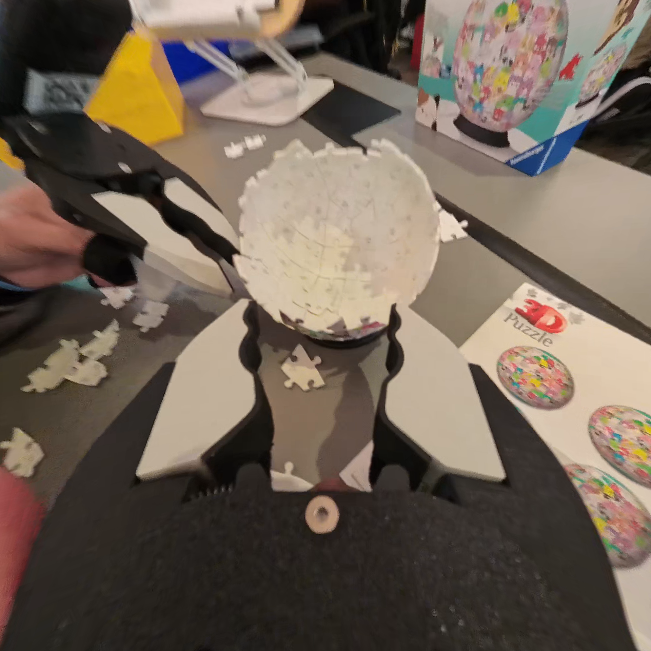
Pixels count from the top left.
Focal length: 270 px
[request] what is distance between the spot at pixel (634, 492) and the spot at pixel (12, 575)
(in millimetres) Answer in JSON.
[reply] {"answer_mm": 360}
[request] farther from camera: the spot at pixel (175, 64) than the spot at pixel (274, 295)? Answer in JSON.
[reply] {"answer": true}
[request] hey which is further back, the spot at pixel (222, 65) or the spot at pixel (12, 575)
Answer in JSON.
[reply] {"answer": "spot at pixel (222, 65)"}
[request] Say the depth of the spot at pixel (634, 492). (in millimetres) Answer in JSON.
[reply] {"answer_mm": 147}
